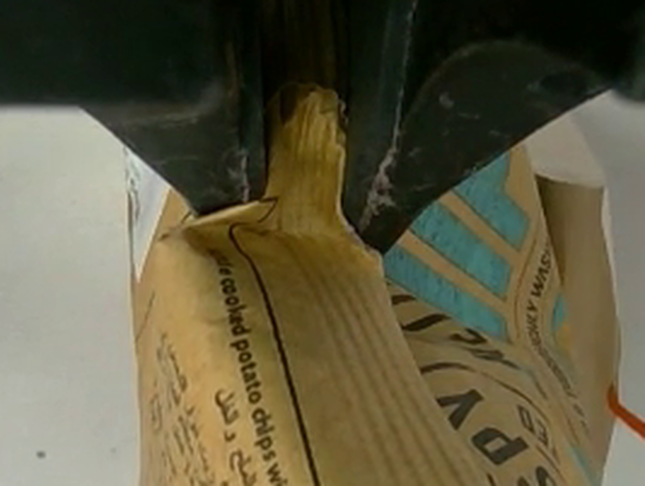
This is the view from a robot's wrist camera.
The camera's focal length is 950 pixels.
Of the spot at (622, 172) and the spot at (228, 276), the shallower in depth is the spot at (228, 276).
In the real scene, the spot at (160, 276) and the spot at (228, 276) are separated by 1.0 cm, point to point.
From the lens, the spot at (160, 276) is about 12.2 cm away.
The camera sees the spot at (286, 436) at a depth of 10.5 cm.
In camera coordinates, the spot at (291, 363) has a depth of 11.0 cm.
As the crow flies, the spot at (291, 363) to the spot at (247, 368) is 0.5 cm.
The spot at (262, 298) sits 11.6 cm from the camera.
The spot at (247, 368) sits 11.0 cm from the camera.
